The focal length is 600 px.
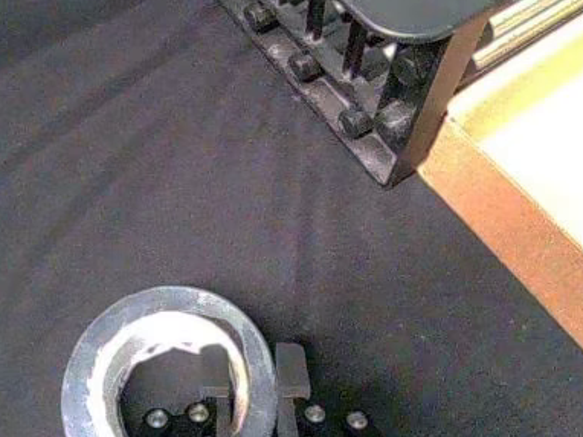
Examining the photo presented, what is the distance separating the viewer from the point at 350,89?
0.212 m

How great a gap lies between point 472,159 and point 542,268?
40 mm

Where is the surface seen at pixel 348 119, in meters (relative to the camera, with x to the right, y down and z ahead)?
(0.020, -0.036, 0.218)

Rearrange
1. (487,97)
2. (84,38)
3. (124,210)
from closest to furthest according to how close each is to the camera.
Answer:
(487,97), (124,210), (84,38)

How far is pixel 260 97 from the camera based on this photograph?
23.7 cm

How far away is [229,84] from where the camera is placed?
0.239 metres

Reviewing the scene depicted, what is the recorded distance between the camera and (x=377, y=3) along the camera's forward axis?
0.145 meters

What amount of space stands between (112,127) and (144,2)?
68mm

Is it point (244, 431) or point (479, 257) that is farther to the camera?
point (479, 257)

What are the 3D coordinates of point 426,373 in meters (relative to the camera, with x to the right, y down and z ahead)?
(0.041, 0.047, 0.193)

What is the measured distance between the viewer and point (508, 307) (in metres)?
0.203

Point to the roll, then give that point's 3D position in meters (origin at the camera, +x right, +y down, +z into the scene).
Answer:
[168,378], at (-0.038, 0.049, 0.186)

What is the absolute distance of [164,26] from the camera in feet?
0.829

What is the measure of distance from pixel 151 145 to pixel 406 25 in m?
0.118

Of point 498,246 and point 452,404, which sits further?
point 498,246

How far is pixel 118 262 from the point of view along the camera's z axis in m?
0.205

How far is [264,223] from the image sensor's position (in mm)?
213

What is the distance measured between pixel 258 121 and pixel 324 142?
2.7 centimetres
